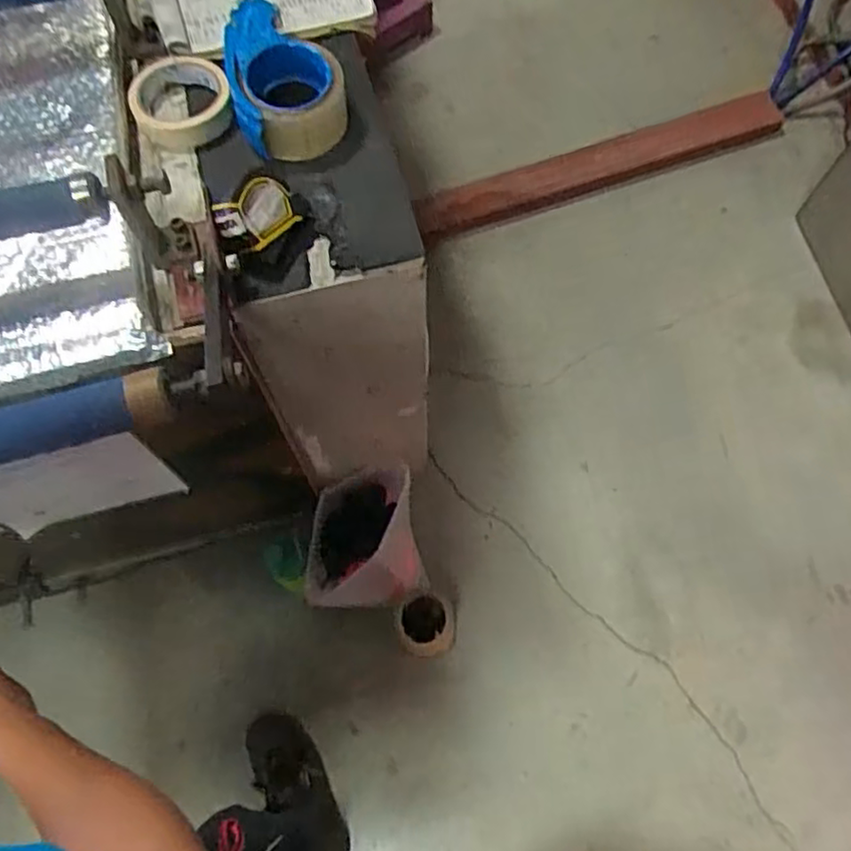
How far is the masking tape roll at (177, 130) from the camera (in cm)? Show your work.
Opposite edges: (127, 102), (231, 102)
Physical size ~ 10.2 cm
Apparent size = 231 - 127 = 104 px
Focal length ~ 680 px
Distance = focal length * physical size / apparent size = 680 * 10.2 / 104 = 66.7 cm
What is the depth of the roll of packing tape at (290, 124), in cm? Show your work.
Opposite edges: (296, 39), (296, 163)
Physical size ~ 11.6 cm
Apparent size = 163 - 39 = 124 px
Distance = focal length * physical size / apparent size = 680 * 11.6 / 124 = 63.6 cm
